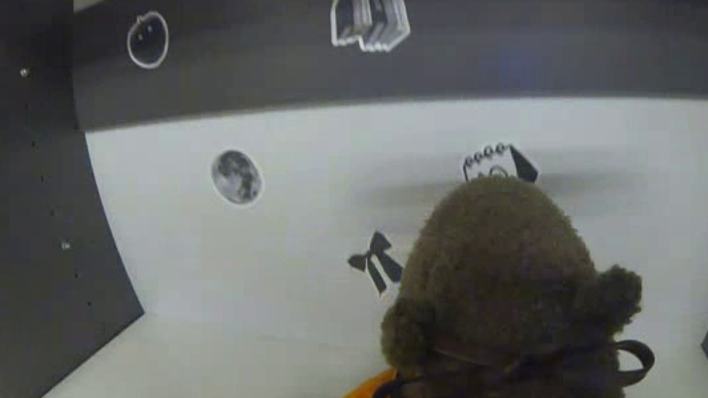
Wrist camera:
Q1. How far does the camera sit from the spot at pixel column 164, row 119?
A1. ~28.1 centimeters

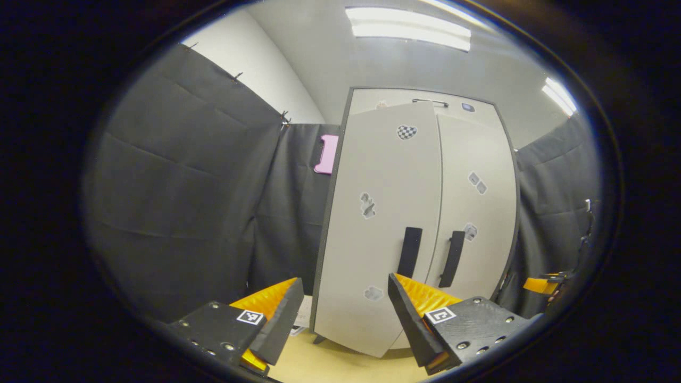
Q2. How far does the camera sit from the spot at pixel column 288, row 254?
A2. ~105.5 centimeters

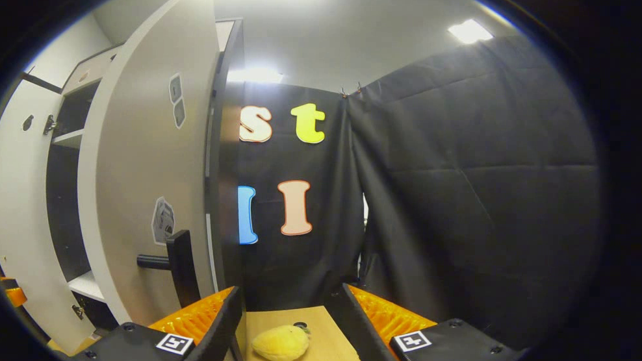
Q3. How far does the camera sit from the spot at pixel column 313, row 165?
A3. ~109.5 centimeters

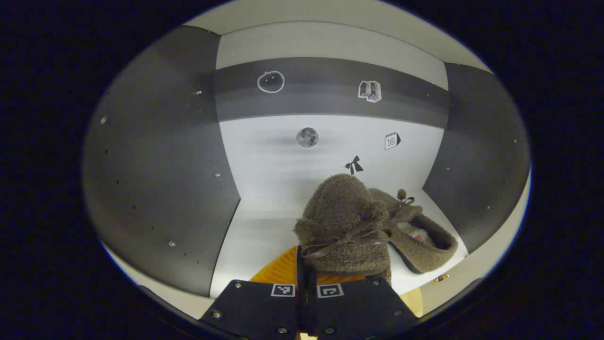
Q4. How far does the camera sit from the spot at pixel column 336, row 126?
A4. ~25.1 centimeters

